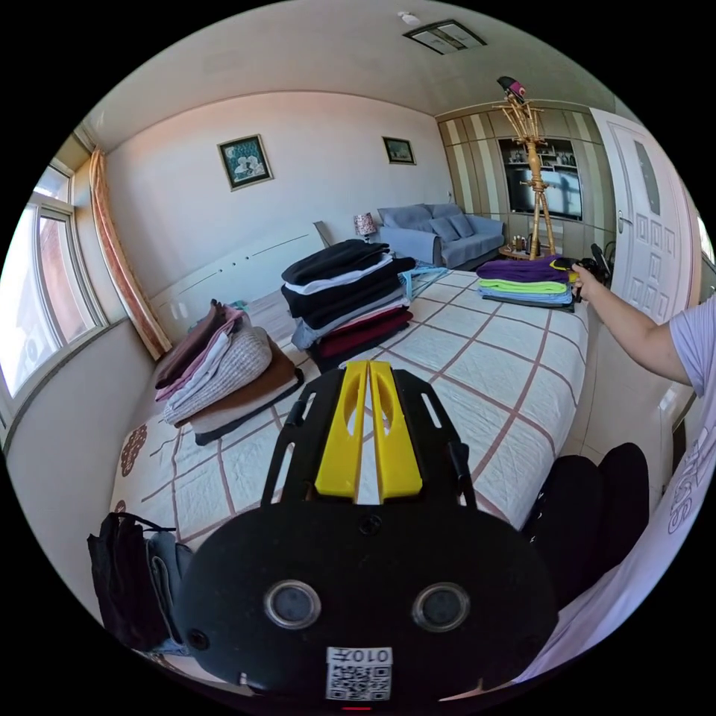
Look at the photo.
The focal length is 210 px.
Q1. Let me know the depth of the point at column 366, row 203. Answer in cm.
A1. 247.7 centimeters

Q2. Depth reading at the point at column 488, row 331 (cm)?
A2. 66.2 centimeters

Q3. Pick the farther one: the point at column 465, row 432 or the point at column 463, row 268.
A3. the point at column 463, row 268

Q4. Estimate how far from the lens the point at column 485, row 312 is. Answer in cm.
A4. 76.7 centimeters

